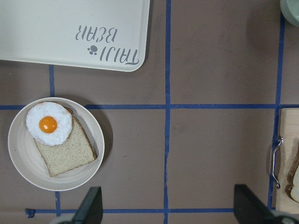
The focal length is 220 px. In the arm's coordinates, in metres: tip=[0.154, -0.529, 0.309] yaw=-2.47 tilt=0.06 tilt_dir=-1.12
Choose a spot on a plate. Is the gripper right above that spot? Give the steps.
Plate: pixel (23, 172)
Going straight down, the gripper lands at: (154, 131)
Error right in the image ≈ -0.277 m
Error up in the image ≈ -0.076 m
Image right, in the arm's axes = (cos(yaw), sin(yaw)) = (cos(-2.47), sin(-2.47)) = (-0.783, -0.622)
Image up, in the arm's axes = (-sin(yaw), cos(yaw)) = (0.622, -0.783)
Move = error right * image right + error up * image up = -0.277 * (-0.783, -0.622) + (-0.076) * (0.622, -0.783) = (0.170, 0.232) m
Goal = tip + move = (0.154, -0.529) + (0.170, 0.232) = (0.324, -0.297) m
Distance to move = sqrt(0.170^2 + 0.232^2) = 0.288 m
Lined up (within 0.02 m)? 0.288 >= 0.02, so no
